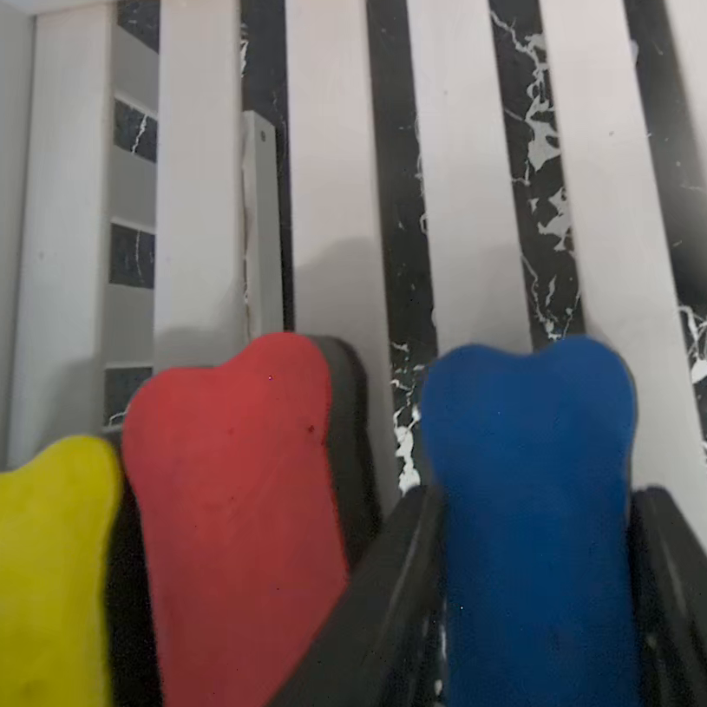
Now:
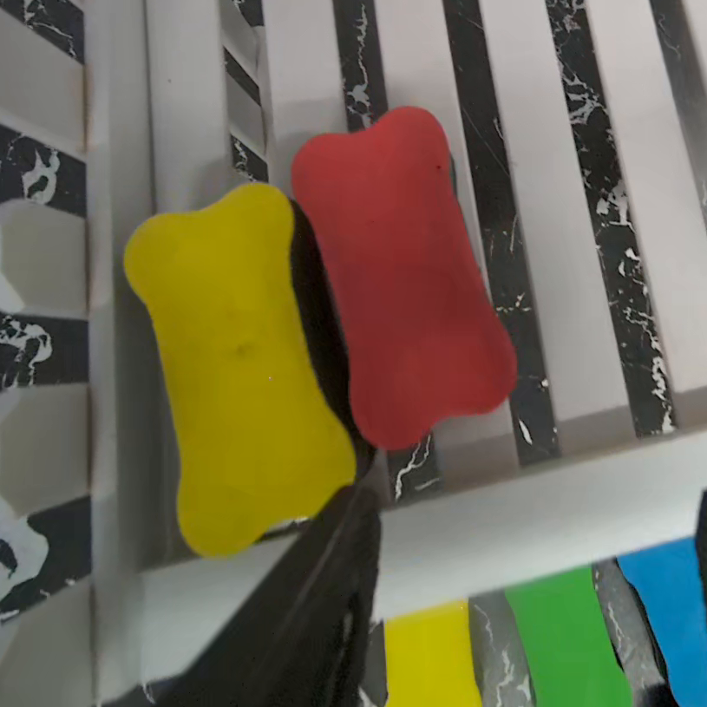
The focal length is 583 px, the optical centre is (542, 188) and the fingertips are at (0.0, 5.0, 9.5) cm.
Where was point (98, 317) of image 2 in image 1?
out of view
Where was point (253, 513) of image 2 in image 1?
out of view
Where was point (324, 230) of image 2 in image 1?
[154, 518]
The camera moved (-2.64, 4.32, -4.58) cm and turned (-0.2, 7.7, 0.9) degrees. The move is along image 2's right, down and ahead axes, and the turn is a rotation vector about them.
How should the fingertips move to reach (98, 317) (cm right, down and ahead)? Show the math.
In image 1: out of view, so can't triangulate
Depth by eye: about 13.2 cm
Right of the camera: about -10.1 cm
Down from the camera: about 2.7 cm
Offset = (right, down, depth) - fingertips = (-10.1, 2.7, 13.2) - (0.0, 5.0, 9.5) = (-10.1, -2.3, 3.7) cm
Would closing now pinch that exact spot? no
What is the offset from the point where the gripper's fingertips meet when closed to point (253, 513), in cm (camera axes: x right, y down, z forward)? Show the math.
In image 1: out of view, so can't triangulate
Depth by eye: about 12.0 cm
Right of the camera: about -5.9 cm
Down from the camera: about 6.3 cm
Offset = (right, down, depth) - fingertips = (-5.9, 6.3, 12.0) - (0.0, 5.0, 9.5) = (-5.9, 1.3, 2.5) cm
Would closing now pinch that exact spot? no
